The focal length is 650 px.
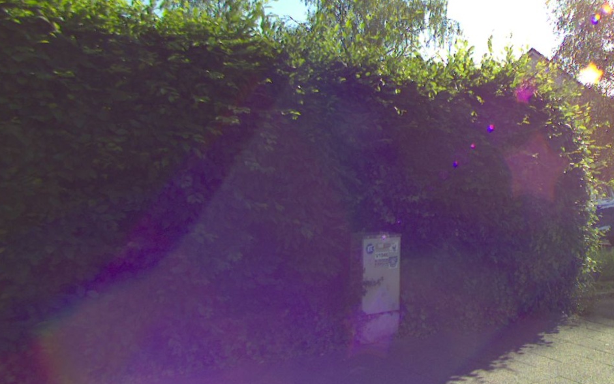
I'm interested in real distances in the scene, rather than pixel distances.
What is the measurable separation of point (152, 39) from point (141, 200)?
1.10 metres

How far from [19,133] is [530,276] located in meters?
4.78

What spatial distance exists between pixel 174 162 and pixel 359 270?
178 cm

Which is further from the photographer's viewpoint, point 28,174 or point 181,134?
point 181,134

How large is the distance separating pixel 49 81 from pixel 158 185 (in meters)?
0.91

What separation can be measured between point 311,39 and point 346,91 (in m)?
0.50

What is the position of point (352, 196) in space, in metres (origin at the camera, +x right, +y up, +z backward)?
(0.41, -0.04, -5.77)

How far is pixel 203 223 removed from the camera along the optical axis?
4845 mm

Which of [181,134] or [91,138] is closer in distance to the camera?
[91,138]

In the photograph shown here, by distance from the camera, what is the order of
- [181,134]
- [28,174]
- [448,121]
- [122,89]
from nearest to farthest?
[28,174] < [122,89] < [181,134] < [448,121]

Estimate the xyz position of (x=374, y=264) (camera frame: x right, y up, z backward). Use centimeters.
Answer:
(59, -59, -552)

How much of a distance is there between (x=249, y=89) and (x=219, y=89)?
233 millimetres

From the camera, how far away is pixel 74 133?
440 cm

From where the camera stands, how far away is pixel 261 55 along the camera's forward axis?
5.23m

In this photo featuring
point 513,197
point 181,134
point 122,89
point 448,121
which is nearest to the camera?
point 122,89

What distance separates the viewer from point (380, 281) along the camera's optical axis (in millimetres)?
5557

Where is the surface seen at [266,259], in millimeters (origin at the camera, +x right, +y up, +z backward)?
(-303, -519, -5272)

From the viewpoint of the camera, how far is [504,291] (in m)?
6.33

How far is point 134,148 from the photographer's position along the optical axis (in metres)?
4.61

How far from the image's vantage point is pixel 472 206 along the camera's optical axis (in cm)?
608

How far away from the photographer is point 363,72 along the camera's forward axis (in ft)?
18.5

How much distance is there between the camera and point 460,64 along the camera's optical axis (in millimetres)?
6549
